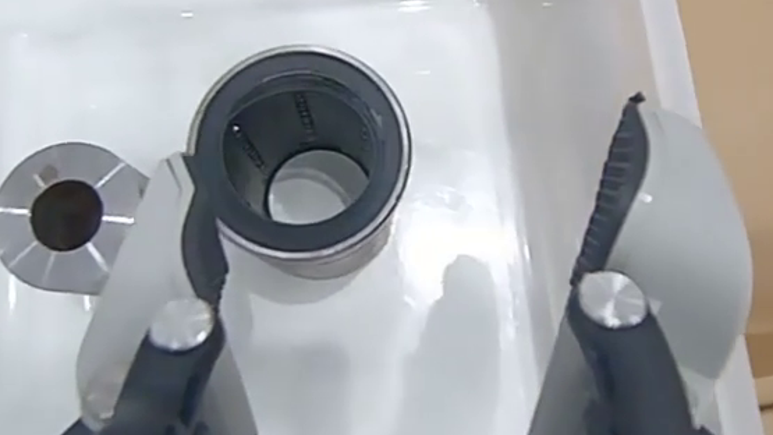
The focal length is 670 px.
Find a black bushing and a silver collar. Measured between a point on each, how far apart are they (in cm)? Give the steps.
Black bushing: pixel (300, 169), depth ≈ 21.5 cm
Silver collar: pixel (63, 229), depth ≈ 17.2 cm
Gap in the image plane ≈ 5.5 cm
Depth gap = 21.5 - 17.2 = 4.3 cm
Straight-line distance = sqrt(gap in the image plane^2 + depth gap^2) = sqrt(5.5^2 + 4.3^2) = 7.0 cm
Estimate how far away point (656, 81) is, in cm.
13.7
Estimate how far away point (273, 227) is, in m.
0.149
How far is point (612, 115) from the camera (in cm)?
16.0
